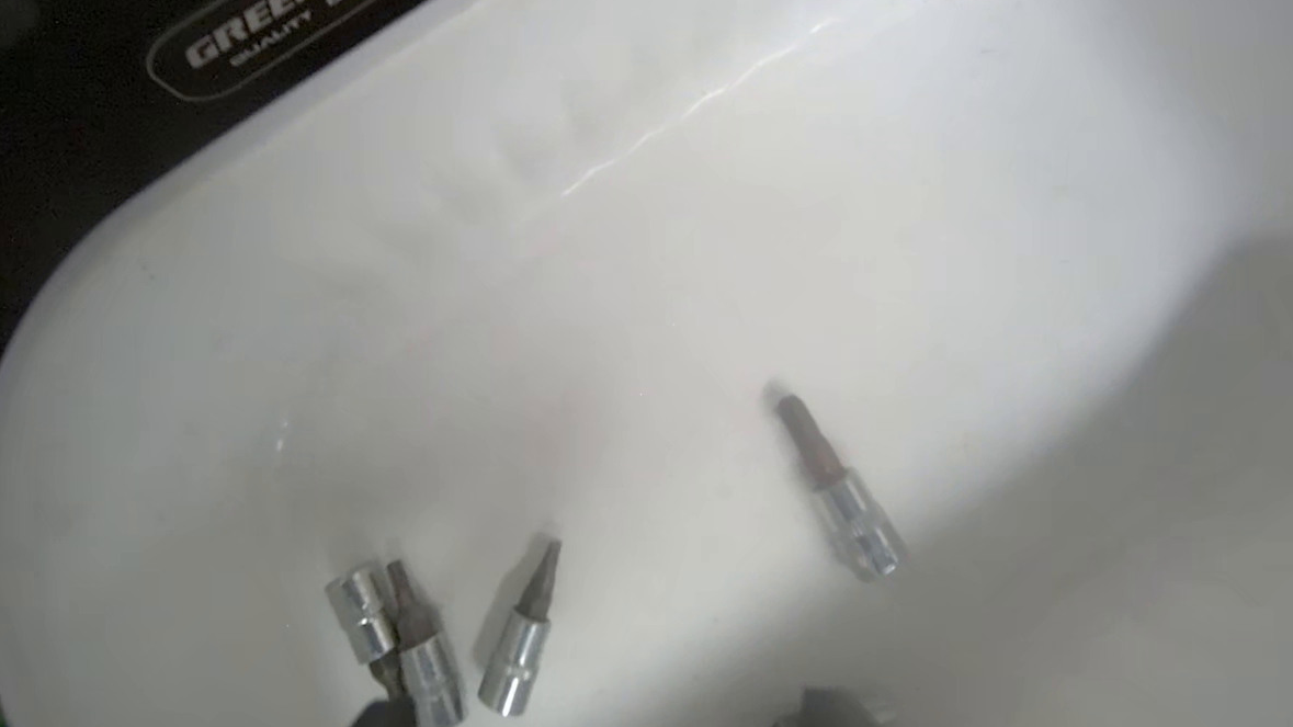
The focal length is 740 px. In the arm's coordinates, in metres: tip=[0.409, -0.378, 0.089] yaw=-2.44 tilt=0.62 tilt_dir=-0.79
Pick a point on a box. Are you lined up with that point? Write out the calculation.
Box: pixel (1057, 79)
Going straight down, the gripper lands at: (634, 591)
Gap right in the image ≈ 0.098 m
Gap up in the image ≈ 0.107 m
Image right, in the arm's axes = (cos(yaw), sin(yaw)) = (cos(-2.44), sin(-2.44)) = (-0.764, -0.645)
Image up, in the arm's axes = (-sin(yaw), cos(yaw)) = (0.645, -0.764)
Move = gap right · image right + gap up · image up = 0.098 · (-0.764, -0.645) + 0.107 · (0.645, -0.764) = (-0.006, -0.145) m
Target = tip + move = (0.409, -0.378) + (-0.006, -0.145) = (0.403, -0.523) m
Length of the move = √((-0.006)² + (-0.145)²) = 0.145 m
Lined up (within 0.02 m)? 0.145 ≥ 0.02, so no
